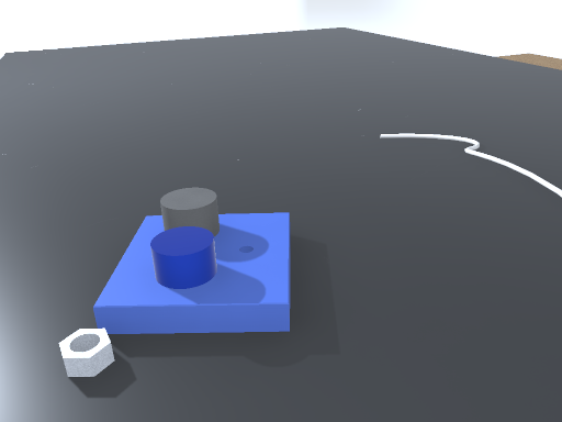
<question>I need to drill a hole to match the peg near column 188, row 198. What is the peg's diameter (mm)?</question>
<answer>approx. 31 millimeters</answer>
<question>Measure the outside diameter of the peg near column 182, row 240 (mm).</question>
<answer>approx. 30 millimeters</answer>
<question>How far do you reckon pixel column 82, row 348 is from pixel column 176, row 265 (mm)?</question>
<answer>approx. 54 millimeters</answer>
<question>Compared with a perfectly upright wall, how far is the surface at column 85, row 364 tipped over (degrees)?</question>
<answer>approx. 0°</answer>
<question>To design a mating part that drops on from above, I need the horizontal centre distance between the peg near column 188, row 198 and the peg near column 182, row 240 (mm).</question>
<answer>approx. 45 millimeters</answer>
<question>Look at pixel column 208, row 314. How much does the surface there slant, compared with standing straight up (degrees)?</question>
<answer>approx. 0°</answer>
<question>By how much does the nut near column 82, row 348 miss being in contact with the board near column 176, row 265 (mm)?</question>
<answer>approx. 9 millimeters</answer>
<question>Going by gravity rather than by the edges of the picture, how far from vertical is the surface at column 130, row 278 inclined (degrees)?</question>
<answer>approx. 90°</answer>
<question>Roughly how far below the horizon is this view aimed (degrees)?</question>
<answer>approx. 25°</answer>
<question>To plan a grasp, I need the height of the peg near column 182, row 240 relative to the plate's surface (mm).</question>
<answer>approx. 18 millimeters</answer>
